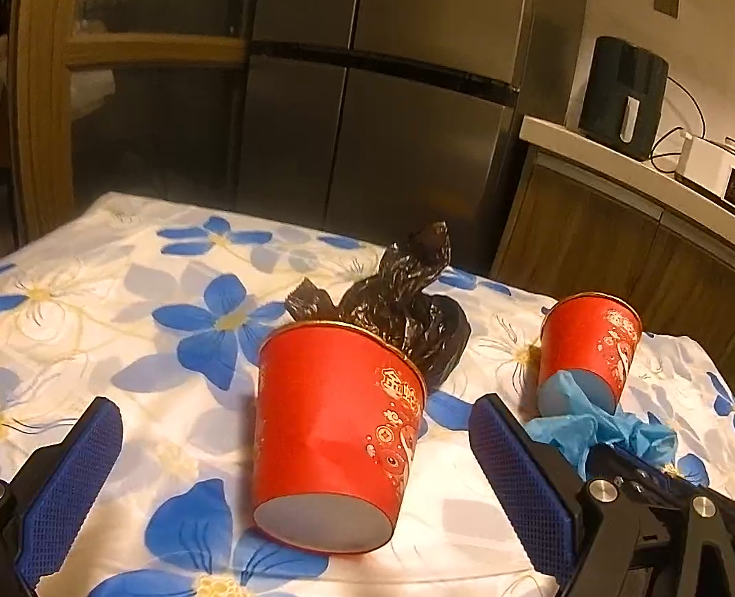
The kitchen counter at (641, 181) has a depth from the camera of 673 mm.
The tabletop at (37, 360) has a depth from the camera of 177 mm.
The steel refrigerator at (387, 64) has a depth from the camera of 770 mm.
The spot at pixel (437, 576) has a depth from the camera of 150 mm.
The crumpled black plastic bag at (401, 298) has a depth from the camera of 254 mm.
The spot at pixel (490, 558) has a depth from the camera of 161 mm.
